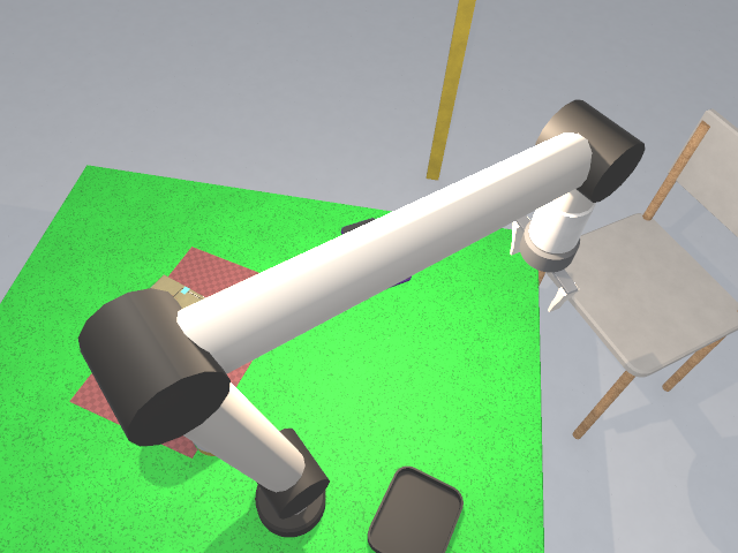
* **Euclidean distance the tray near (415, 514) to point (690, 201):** 7.3 ft
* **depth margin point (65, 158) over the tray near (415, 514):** 5.4 ft
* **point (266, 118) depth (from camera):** 8.9 ft
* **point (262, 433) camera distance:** 1.9 ft
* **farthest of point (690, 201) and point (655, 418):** point (690, 201)
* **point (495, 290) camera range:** 3.6 ft
